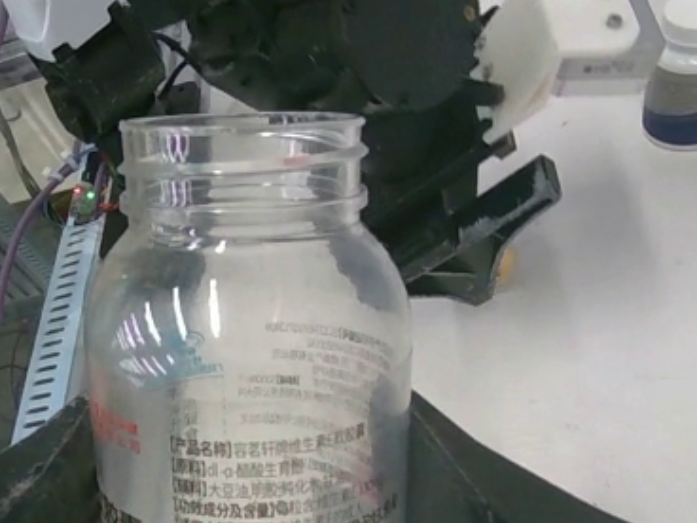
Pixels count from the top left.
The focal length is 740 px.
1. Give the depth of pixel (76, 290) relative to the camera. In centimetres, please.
about 55.4 centimetres
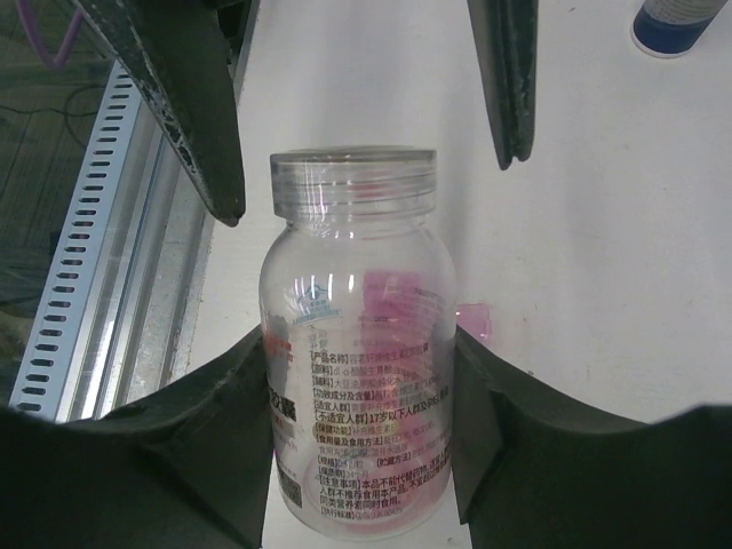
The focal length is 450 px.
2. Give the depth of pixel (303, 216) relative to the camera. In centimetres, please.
about 9.6 centimetres
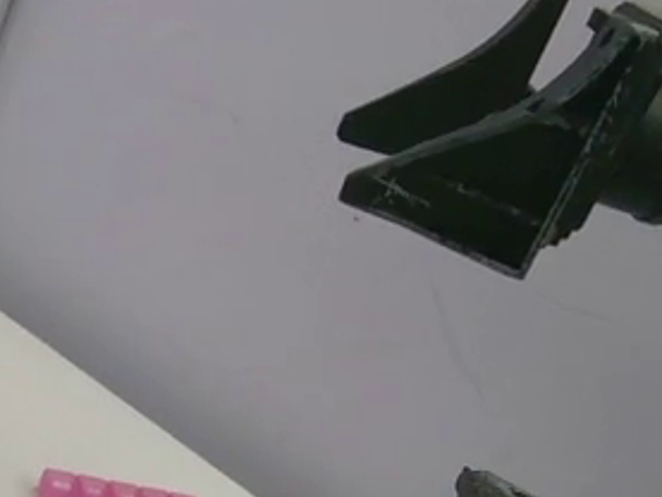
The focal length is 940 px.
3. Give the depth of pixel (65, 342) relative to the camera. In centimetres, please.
about 96.3 centimetres
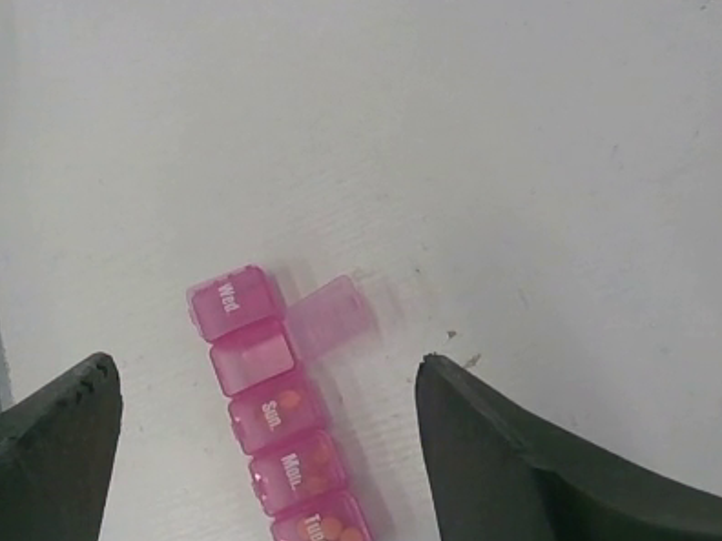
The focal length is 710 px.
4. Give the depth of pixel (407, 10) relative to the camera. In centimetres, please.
about 39.5 centimetres
